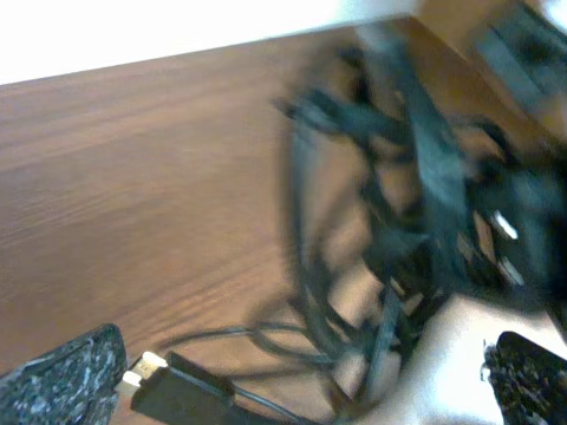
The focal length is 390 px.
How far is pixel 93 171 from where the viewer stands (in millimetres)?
497

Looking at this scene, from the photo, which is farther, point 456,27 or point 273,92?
point 456,27

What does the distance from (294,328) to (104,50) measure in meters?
0.49

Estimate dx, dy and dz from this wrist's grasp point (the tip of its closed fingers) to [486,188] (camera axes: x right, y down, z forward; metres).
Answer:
(0.079, -0.044, 0.062)

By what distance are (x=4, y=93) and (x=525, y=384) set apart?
653 millimetres

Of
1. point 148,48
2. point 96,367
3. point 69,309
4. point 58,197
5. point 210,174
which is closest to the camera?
point 96,367

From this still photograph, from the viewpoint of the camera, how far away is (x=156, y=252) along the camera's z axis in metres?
0.45

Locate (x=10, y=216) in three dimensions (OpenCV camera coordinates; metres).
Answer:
(-0.298, 0.005, 0.443)

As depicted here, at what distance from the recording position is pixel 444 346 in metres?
0.46

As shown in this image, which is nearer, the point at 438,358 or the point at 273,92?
the point at 438,358

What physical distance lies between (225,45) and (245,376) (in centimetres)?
56.4

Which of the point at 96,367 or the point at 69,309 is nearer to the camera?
the point at 96,367

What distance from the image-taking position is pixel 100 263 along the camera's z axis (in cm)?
43.2

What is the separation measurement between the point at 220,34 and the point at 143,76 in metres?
0.16

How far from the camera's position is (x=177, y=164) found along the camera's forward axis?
0.53 metres

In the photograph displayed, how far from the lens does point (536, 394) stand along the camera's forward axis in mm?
75

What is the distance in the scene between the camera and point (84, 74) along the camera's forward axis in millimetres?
588

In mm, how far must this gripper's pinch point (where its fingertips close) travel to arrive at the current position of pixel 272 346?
340

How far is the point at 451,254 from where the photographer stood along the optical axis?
16.8 centimetres

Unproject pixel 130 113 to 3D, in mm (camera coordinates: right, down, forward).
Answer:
(-216, -140, 563)

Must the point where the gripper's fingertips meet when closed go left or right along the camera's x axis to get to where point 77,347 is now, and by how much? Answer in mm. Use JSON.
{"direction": "left", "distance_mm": 49}

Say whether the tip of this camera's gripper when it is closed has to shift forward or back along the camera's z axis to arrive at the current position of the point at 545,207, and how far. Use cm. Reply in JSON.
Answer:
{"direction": "forward", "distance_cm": 4.3}

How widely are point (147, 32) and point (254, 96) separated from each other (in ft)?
0.61

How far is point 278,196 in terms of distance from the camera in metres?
0.53

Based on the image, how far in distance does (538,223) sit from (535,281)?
0.02 m

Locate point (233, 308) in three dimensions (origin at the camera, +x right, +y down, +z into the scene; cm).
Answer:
(-5.5, 10.7, 43.2)

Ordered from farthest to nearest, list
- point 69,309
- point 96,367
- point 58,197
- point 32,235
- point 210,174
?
1. point 210,174
2. point 58,197
3. point 32,235
4. point 69,309
5. point 96,367
